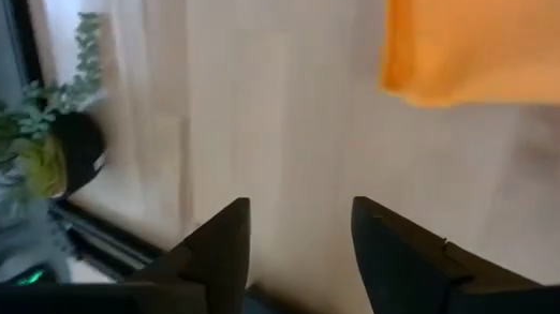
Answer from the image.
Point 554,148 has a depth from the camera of 18.7 centimeters.
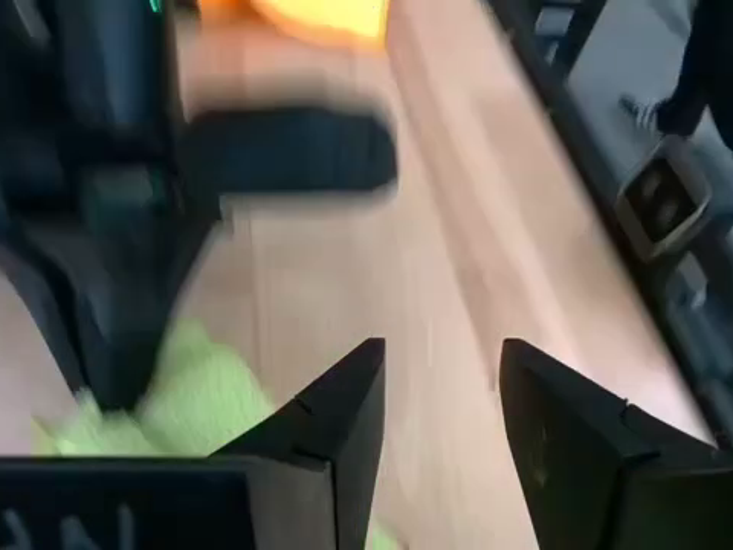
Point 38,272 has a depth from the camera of 16.1 centimeters.
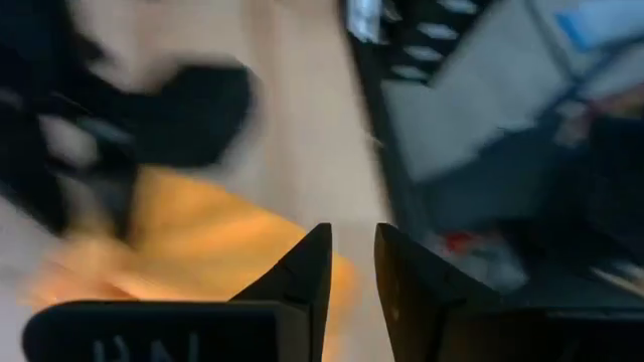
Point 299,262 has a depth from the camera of 7.5 centimeters.
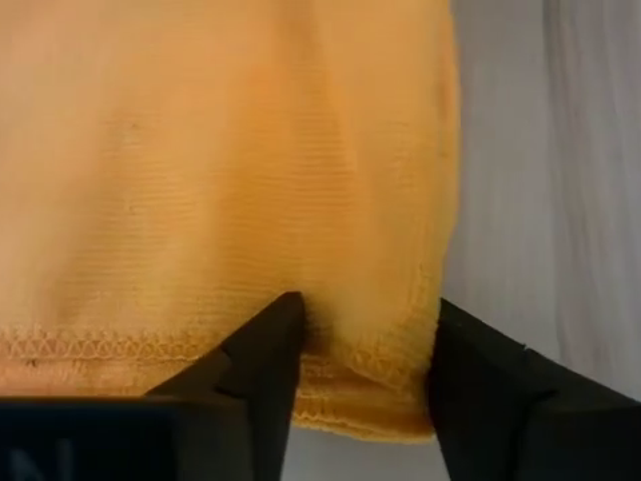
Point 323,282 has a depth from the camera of 9.8 centimeters.
